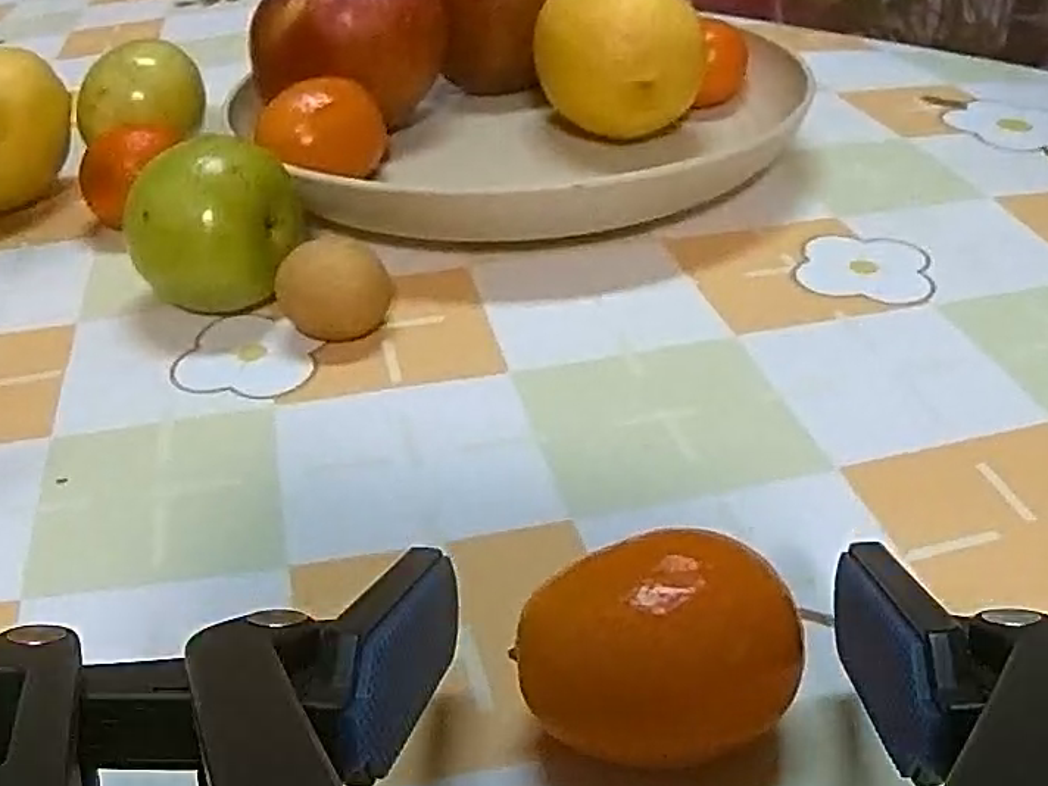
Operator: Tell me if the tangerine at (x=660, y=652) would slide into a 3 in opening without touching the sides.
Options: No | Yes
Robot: Yes
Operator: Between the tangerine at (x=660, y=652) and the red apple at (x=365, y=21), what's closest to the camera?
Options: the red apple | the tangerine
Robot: the tangerine
